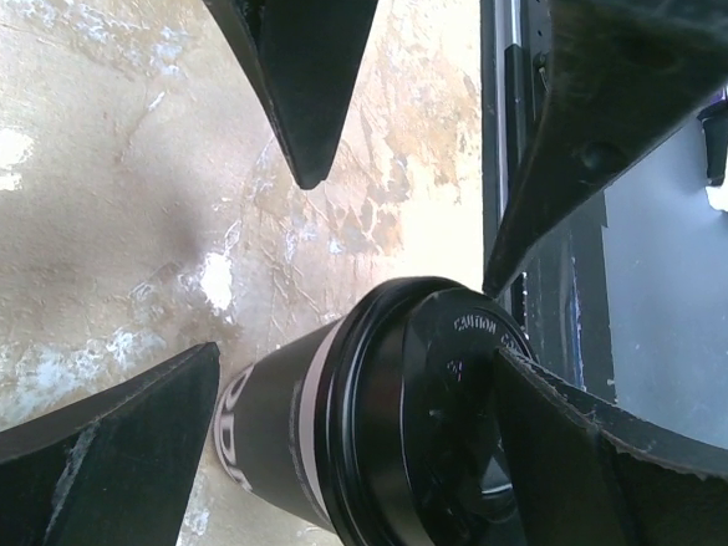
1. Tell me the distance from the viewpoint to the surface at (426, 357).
around 12.6 cm
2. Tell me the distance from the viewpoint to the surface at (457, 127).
around 36.2 cm
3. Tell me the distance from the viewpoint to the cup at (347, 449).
around 11.7 cm
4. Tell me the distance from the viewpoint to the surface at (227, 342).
around 22.4 cm
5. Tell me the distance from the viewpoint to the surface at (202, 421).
around 13.4 cm
